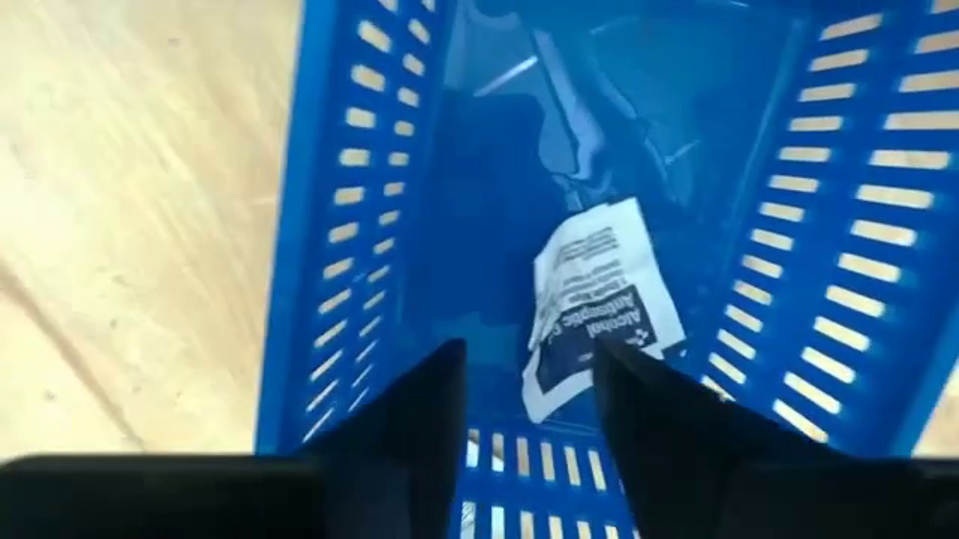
Can you confirm the white packet at (x=604, y=298) lies to the right of the end effector?
yes
Determine the vertical component, in the gripper camera image, of the white packet at (x=604, y=298)'s offset from the gripper's pointing line. Roughly is fine.
up 3mm
